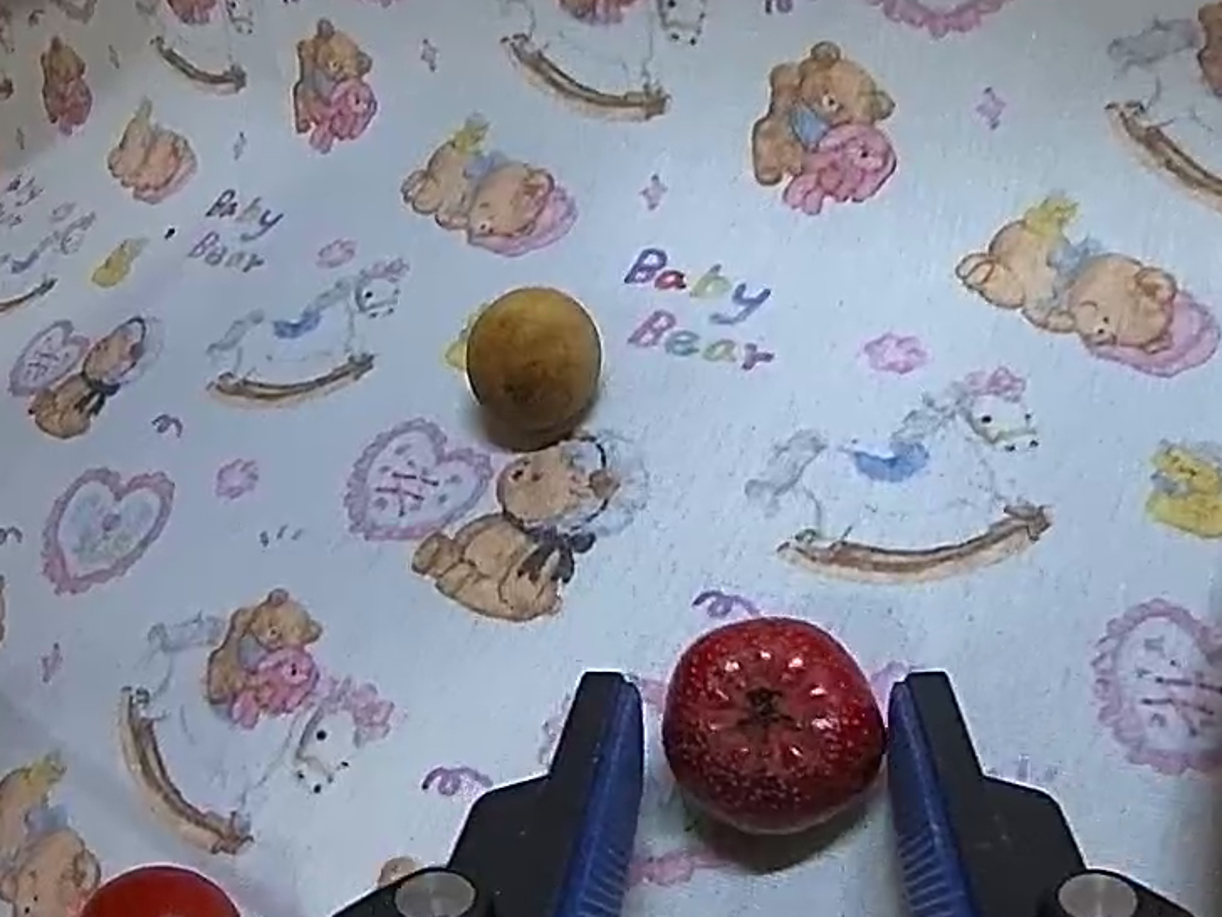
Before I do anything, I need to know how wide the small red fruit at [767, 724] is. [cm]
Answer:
I'd estimate 2.6 cm.
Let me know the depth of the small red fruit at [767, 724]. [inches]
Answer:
About 4.6 in.
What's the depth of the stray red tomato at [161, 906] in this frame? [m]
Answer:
0.111 m.
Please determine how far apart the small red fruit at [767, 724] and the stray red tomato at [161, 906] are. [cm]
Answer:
Close to 8.7 cm.
